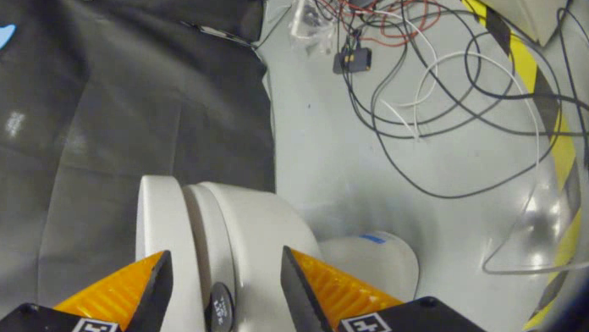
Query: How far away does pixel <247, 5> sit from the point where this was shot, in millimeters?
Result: I'd say 1056 mm.
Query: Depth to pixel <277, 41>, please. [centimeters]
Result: The depth is 99.0 cm.
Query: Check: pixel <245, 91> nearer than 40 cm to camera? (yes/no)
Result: No.
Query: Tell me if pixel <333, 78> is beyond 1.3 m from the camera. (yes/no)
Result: No.
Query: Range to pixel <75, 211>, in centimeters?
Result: It's roughly 52.6 cm from the lens.
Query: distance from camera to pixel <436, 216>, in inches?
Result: Roughly 16.6 in from the viewpoint.
